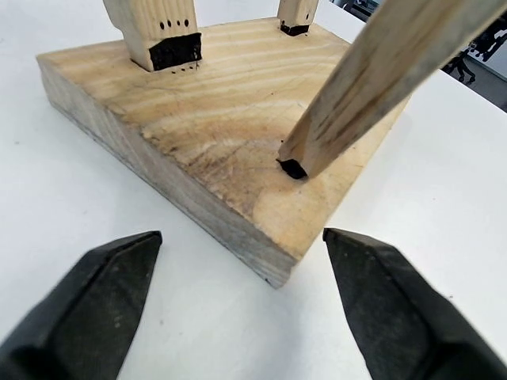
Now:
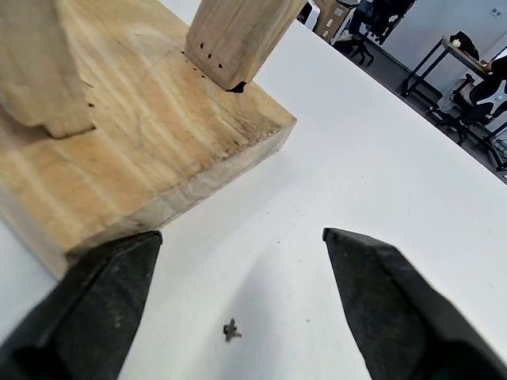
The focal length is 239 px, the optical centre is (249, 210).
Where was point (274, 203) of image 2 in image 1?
[430, 253]
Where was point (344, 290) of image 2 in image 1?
on the gripper
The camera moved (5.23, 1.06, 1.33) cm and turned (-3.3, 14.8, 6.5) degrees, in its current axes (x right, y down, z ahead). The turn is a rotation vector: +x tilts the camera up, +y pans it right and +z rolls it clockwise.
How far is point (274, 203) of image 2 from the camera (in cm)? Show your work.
In image 1: (430, 253)
Lens distortion: small
With the camera's turn undone = (430, 253) rotated by (3.3, -14.8, -6.5) degrees = (349, 219)
Disparity in x = 349 − 274 = 75 px
Pixels from centre = 349 − 249 = 100 px
Depth = (focal length × move right − pixels from centre × move ahead) / disparity = (239 × 5.23 − 100 × 1.33) / 75 = (1249.97 − 133) / 75 = 1116.97 / 75 = 14.9 cm
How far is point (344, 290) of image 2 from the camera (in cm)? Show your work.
In image 1: it moves with the camera, so can't triangulate
Depth ≈ 8.4 cm
